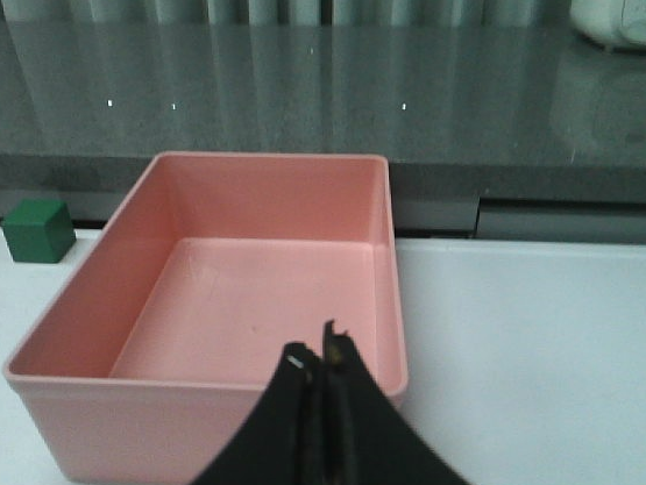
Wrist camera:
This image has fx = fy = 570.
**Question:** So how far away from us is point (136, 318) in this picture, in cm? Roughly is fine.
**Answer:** 52

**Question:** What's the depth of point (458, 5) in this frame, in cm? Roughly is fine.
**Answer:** 110

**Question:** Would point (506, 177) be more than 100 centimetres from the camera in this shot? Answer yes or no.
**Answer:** No.

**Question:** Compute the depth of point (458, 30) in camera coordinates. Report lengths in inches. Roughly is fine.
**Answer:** 43

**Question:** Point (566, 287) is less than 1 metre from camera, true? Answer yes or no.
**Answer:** Yes.

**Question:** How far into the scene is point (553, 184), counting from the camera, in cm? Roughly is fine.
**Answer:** 60

